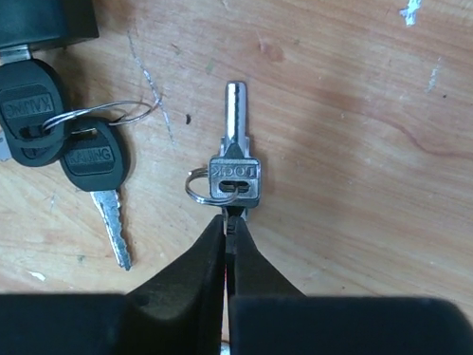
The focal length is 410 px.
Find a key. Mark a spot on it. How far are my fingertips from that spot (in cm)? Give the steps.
Where the fingertips would meet: pixel (229, 227), depth ≈ 14.9 cm
Key: pixel (233, 168), depth ≈ 14.1 cm
Forward = object depth − fingertip depth = 14.1 − 14.9 = -0.8 cm
Right of the fingertips ≈ 0.2 cm
Down from the fingertips ≈ -2.1 cm
Total distance = √(forward² + right² + down²) = √((-0.8)² + 0.2² + (-2.1)²) = 2.3 cm
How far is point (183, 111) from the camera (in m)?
0.142
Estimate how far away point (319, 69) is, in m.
0.130
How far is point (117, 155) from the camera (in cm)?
14.6
